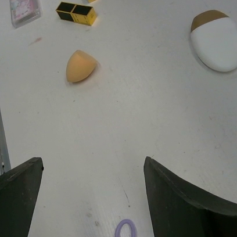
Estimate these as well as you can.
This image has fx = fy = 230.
**Question:** How far is the black-and-gold lipstick tubes at 76,12 from where the picture was taken? Answer in m. Round it.
**Answer:** 0.41

**Question:** Please work out how wide the tan sponge at 80,65 is. Answer in m. Round it.
**Answer:** 0.04

**Question:** How far is the tan sponge at 80,65 from me, looking through this camera? Answer in m. Round it.
**Answer:** 0.35

